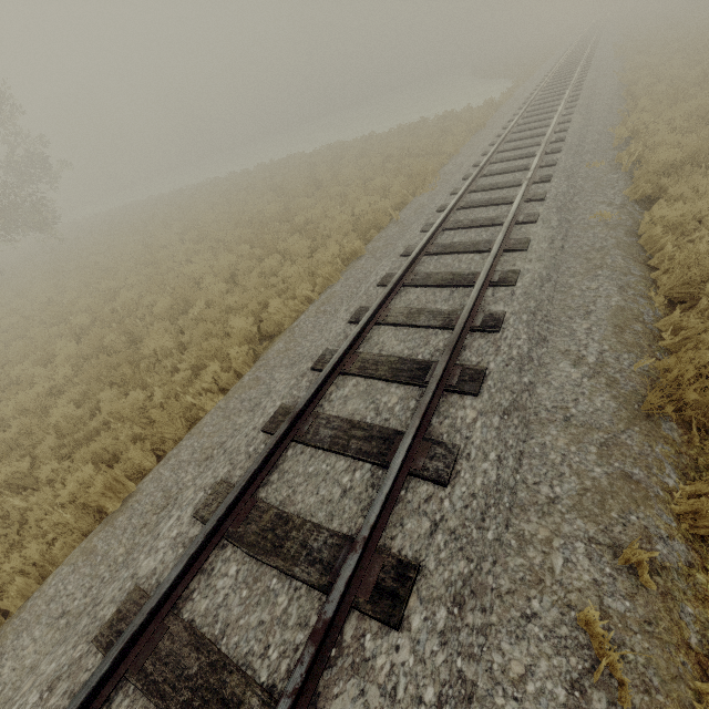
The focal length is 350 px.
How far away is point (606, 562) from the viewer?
2.77 metres

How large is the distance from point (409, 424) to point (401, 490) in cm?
68

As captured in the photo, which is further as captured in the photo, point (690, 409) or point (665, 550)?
point (690, 409)

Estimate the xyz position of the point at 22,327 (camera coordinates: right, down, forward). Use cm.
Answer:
(-1147, -94, 1225)

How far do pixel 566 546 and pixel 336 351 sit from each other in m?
3.72

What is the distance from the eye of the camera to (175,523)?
13.1 feet

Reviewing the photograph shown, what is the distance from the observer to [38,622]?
3.68 metres

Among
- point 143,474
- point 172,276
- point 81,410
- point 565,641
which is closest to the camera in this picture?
point 565,641

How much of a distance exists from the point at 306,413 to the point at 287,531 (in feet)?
4.94

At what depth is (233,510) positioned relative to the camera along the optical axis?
3775mm

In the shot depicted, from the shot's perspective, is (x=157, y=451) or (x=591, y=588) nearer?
(x=591, y=588)

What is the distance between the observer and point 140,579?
3.55 m

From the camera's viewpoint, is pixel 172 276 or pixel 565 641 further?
pixel 172 276

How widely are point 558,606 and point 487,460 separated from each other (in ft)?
4.06

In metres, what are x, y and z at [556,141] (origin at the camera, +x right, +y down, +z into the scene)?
(6.29, -6.64, 11.03)

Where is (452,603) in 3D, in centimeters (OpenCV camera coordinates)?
(75, 191, 273)

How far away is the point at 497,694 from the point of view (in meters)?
2.37

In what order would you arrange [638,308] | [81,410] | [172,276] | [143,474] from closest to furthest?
[638,308] → [143,474] → [81,410] → [172,276]

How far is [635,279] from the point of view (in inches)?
213

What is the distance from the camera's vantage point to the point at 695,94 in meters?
11.8

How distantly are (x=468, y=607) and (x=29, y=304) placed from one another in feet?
65.8

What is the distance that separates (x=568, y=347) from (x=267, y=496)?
4.13m
